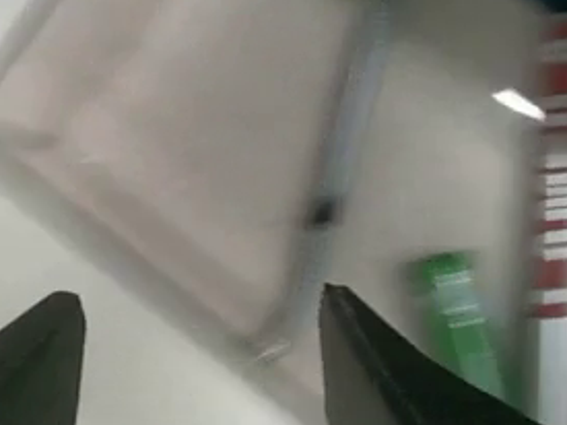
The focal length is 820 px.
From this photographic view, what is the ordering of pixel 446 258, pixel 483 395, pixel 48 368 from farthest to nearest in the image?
pixel 446 258, pixel 48 368, pixel 483 395

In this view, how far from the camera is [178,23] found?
0.281m

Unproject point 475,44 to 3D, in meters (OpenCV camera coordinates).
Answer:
(0.063, -0.056, 0.274)

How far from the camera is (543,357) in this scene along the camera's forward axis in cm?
26.8

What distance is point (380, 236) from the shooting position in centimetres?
27.3

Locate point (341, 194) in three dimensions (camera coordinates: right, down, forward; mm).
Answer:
(19, -6, 275)

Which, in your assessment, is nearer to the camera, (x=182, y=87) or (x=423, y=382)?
(x=423, y=382)

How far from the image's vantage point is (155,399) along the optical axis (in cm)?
27.6

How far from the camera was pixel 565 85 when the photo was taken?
27.1 cm

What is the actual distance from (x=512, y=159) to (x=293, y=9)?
3.48 inches

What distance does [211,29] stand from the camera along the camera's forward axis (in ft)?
0.920

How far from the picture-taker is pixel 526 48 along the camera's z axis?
273 millimetres

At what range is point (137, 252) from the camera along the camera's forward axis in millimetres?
279

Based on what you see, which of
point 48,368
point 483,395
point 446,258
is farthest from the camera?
point 446,258

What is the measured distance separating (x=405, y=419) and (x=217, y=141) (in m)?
0.200

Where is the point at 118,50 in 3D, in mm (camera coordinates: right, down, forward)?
(-58, -57, 282)

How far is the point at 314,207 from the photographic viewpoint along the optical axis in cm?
27.5

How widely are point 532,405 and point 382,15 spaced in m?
0.137

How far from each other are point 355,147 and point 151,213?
7.3cm

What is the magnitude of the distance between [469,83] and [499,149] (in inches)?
0.95

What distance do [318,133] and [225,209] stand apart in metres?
0.041

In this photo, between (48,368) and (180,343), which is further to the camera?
(180,343)
